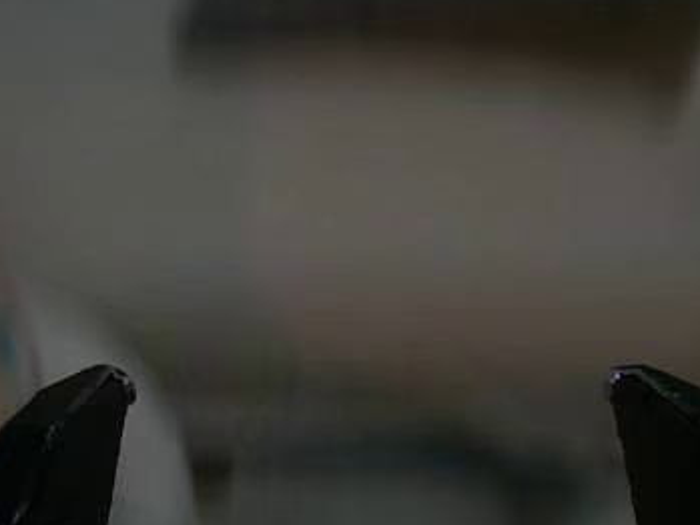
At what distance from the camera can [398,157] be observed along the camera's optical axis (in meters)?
0.375

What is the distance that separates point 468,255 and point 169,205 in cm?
13.9

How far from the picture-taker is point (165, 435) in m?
0.377

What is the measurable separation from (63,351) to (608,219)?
0.243 meters

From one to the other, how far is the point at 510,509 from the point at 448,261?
482 millimetres

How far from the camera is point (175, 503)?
1.166 feet

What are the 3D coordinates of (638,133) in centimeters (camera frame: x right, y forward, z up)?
(12.5, 36.4, 5.6)

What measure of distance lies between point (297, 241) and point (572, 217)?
0.119 m

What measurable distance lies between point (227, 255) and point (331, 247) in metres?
0.047

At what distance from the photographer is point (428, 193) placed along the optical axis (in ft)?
1.203

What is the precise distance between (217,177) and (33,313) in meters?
0.105

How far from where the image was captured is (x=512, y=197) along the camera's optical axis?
36.0cm

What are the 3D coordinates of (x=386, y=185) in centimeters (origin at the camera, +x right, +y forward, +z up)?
(1.6, 37.1, 3.4)

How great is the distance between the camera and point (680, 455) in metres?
0.094

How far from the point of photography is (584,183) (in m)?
0.358

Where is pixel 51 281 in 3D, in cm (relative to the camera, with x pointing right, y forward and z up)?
(-13.7, 36.8, -0.9)

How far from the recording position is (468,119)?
378 millimetres

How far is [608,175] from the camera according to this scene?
358 mm
